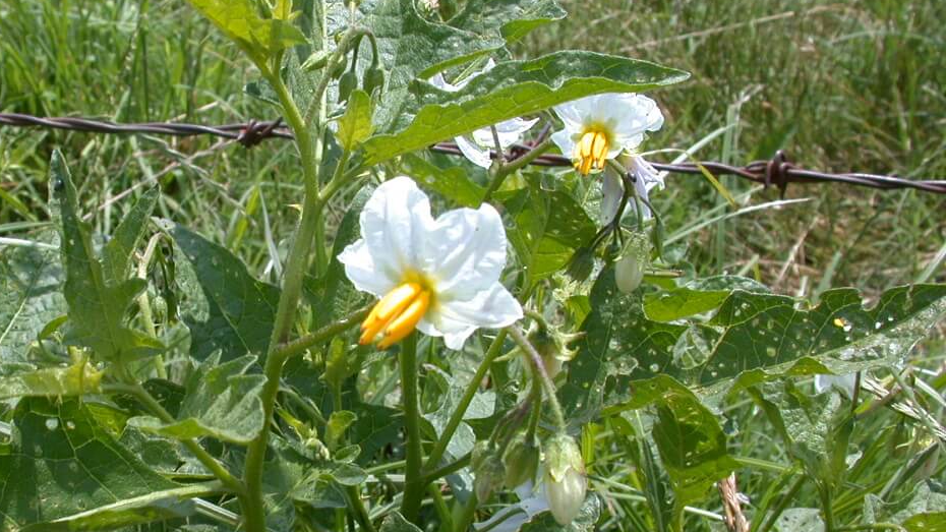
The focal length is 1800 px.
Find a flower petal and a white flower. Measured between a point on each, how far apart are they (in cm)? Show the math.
Flower petal: pixel (396, 225), depth ≈ 28.0 cm
White flower: pixel (428, 269), depth ≈ 28.1 cm
Offset across the image ≈ 0.8 cm
Depth offset = 28.1 - 28.0 = 0.1 cm
Straight-line distance = sqrt(offset across the image^2 + depth offset^2) = sqrt(0.8^2 + 0.1^2) = 0.8 cm
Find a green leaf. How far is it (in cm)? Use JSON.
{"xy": [509, 98], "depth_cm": 27.6}
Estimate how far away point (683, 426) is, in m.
0.33
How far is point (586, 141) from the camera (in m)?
0.33
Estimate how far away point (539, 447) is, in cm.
30.2
